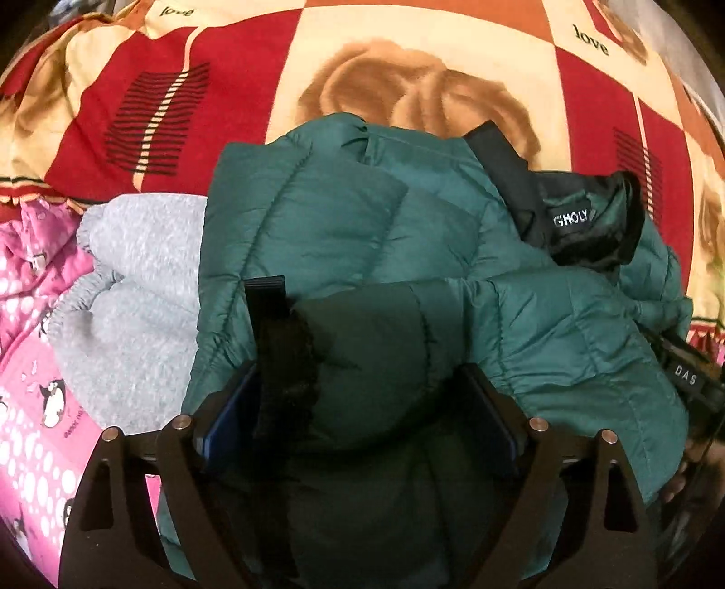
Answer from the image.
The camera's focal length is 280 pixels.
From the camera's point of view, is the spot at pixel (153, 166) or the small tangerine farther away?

I can't answer that: there isn't a small tangerine in the photo.

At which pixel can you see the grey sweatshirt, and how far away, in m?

(132, 290), 0.16 m

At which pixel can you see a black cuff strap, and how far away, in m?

(281, 354), 0.09 m

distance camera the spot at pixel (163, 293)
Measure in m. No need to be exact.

That's 0.15 m.

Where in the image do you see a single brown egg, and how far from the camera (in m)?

This photo doesn't show any single brown egg.

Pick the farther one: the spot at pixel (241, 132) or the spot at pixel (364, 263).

The spot at pixel (241, 132) is the farther one.

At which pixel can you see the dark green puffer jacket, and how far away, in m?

(363, 236), 0.12 m

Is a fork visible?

nope

